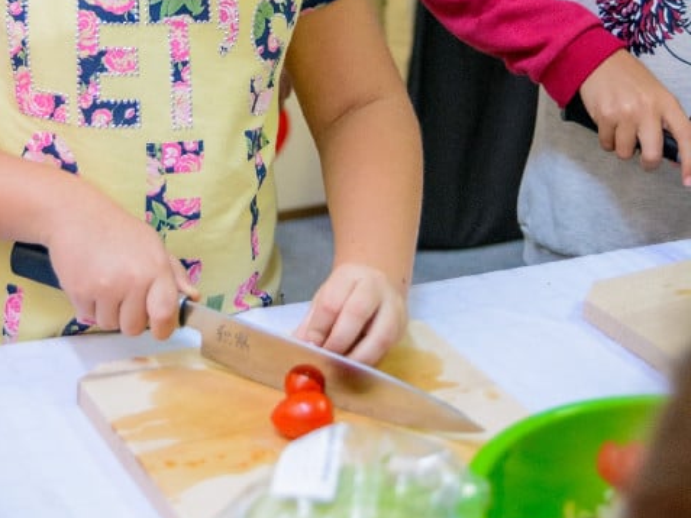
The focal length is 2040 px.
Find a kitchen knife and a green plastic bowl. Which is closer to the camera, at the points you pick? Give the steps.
Kitchen knife: pixel (290, 352), depth ≈ 135.9 cm
Green plastic bowl: pixel (545, 483), depth ≈ 121.8 cm
Depths: 121.8 < 135.9
Closer to the camera: green plastic bowl
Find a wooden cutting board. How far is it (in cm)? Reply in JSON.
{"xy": [235, 426], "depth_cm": 132.4}
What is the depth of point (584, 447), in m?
1.23
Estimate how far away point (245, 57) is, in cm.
154.2
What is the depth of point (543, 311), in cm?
152.6
